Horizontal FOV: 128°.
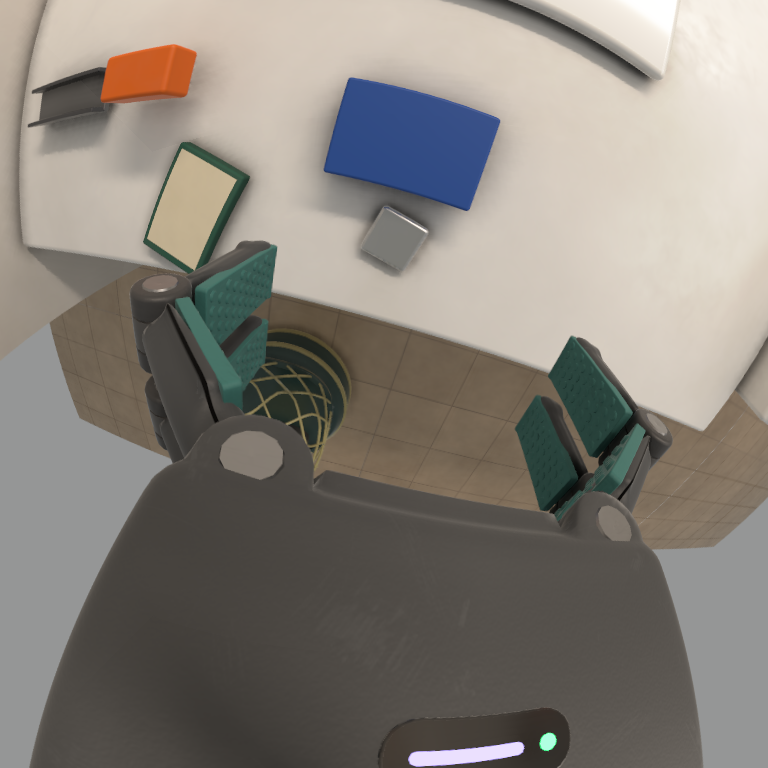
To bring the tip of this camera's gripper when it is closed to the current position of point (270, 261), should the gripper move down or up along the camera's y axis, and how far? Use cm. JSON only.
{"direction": "up", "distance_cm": 2.7}

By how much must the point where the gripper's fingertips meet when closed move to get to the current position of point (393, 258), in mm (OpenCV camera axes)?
(-2, -107, 188)

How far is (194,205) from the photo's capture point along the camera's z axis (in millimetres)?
285

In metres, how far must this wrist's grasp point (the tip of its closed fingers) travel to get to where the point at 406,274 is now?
0.230

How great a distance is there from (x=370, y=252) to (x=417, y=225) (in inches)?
2.06

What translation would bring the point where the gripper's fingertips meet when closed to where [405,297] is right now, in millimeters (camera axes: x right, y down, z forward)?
(11, -76, 223)

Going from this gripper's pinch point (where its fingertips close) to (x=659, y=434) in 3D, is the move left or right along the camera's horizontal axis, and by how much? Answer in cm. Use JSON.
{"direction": "right", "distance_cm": 6.6}

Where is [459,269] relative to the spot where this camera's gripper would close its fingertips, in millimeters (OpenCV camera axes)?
(65, -101, 200)

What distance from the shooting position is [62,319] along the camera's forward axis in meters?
1.472

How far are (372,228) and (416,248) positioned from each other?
46 mm

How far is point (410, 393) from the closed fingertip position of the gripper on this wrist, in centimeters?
144.6

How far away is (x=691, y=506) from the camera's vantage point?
2036 mm

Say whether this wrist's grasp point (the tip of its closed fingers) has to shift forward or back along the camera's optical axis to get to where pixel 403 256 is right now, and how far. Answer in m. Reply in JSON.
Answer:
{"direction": "forward", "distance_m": 0.186}

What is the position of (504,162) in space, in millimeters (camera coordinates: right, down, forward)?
(112, -206, 260)

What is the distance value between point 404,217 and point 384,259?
46 millimetres

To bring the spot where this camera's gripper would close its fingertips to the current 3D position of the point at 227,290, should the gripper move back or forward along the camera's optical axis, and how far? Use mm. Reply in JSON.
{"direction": "back", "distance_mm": 45}

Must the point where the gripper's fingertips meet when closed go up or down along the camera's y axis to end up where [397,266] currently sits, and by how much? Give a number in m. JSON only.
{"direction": "up", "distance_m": 0.100}

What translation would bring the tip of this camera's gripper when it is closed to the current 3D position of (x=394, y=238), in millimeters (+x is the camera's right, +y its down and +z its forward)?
(-1, -123, 176)

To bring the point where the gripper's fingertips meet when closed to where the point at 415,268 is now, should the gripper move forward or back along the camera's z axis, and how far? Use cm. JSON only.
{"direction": "forward", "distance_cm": 20.4}

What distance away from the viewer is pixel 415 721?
0.018 meters
